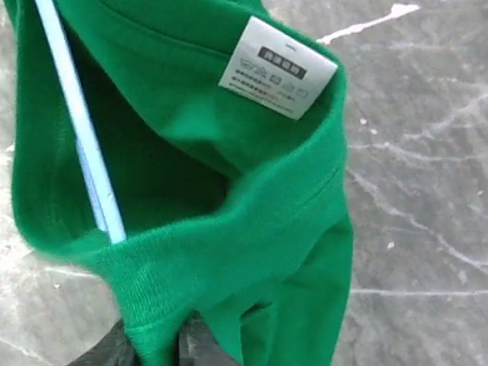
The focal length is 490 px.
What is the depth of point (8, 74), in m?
0.38
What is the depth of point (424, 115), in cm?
35.9
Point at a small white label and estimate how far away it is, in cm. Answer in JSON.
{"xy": [275, 72], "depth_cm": 15.2}
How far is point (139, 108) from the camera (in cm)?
17.2
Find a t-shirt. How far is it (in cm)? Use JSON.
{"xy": [239, 209], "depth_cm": 12.7}
